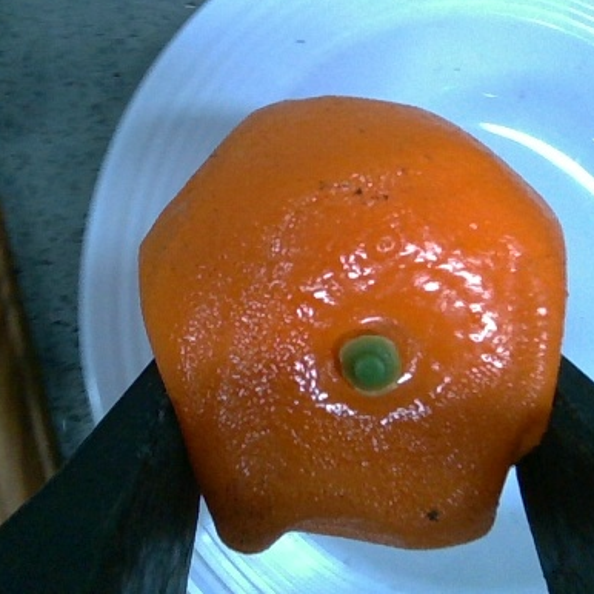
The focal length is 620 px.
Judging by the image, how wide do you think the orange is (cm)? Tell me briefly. Roughly 5.4 centimeters.
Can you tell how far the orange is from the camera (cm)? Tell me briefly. Close to 7.5 centimeters.
